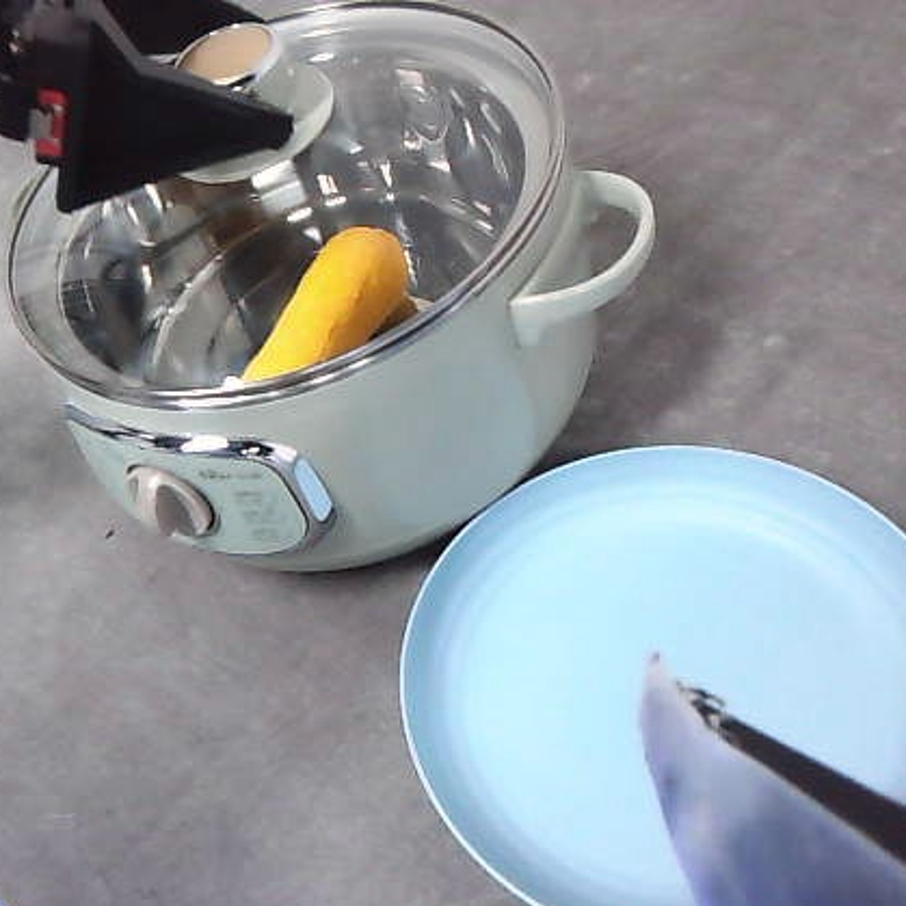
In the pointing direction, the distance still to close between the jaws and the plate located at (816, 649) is 8.1 inches.
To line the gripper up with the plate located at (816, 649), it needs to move 7.4 inches right.
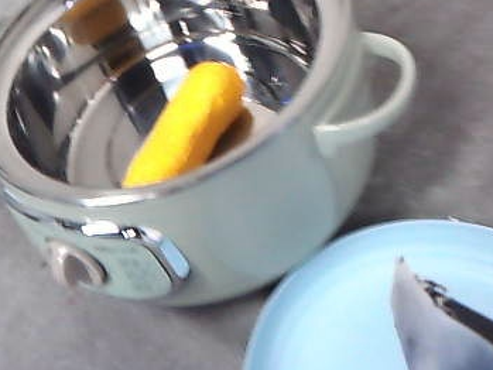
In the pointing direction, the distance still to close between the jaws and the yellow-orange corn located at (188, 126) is 10.5 inches.
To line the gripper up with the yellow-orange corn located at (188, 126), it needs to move 0.3 inches right.
